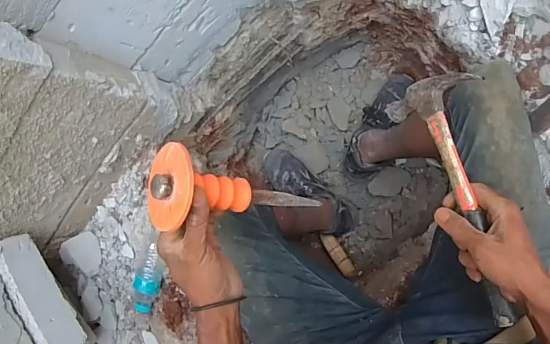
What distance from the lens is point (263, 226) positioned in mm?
588

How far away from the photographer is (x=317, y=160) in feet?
3.305

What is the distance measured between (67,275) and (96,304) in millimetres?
108

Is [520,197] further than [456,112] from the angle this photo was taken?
No

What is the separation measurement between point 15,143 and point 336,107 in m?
0.721

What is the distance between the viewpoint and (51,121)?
49.1cm

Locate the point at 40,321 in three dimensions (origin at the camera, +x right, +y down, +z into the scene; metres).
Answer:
(-0.361, 0.215, 0.518)

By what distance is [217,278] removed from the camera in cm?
36.8

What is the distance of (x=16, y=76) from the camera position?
0.390 meters

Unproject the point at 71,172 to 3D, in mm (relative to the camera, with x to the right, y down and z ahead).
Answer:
(-328, -1, 604)

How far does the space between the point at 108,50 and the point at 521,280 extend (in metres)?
0.610

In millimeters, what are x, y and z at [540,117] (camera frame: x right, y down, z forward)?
(328, -72, 436)

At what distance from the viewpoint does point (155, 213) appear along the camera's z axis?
0.359 metres

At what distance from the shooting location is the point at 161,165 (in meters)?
0.365

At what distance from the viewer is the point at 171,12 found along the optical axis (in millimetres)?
593

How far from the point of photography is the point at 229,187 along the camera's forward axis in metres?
0.392

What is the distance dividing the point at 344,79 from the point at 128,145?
562mm

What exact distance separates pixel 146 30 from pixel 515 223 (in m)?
0.562

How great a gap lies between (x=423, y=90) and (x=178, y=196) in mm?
269
